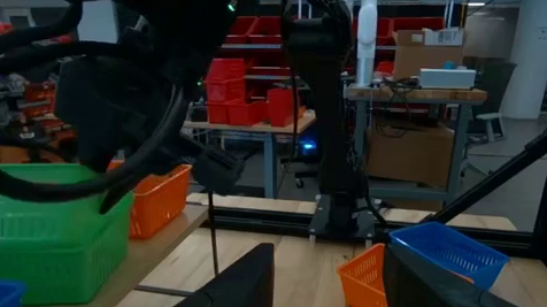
What's the approach-axis offset to the green basket at (52, 246) from the fingertips, in cm?
Answer:
Roughly 15.2 centimetres
Sideways adjustment for the green basket at (52, 246), in cm?
Answer:
Left by 19.9 centimetres
The orange basket at (159, 200): left or right of the hand?
Answer:
Left
